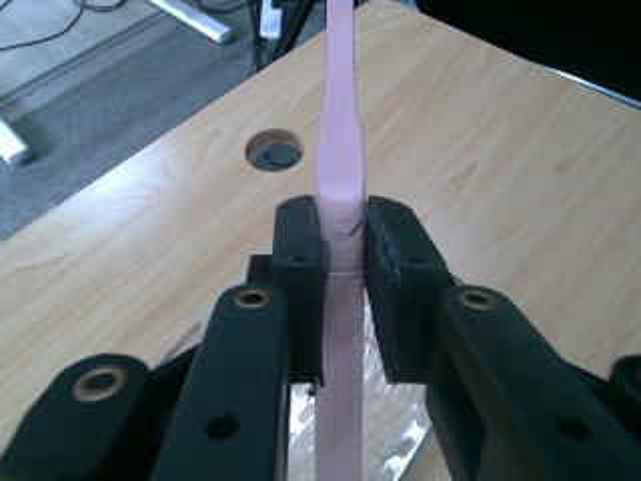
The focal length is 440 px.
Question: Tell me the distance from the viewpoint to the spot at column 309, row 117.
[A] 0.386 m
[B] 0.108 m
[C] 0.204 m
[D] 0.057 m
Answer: A

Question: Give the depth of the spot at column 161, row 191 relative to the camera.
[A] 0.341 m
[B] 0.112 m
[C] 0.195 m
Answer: A

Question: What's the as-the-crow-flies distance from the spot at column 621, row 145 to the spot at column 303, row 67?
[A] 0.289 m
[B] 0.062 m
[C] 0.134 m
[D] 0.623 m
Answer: A

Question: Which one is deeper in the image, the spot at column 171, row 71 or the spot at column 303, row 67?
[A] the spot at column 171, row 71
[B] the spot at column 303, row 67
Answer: A

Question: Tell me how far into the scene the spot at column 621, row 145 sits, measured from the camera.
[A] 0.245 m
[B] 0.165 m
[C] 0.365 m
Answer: C

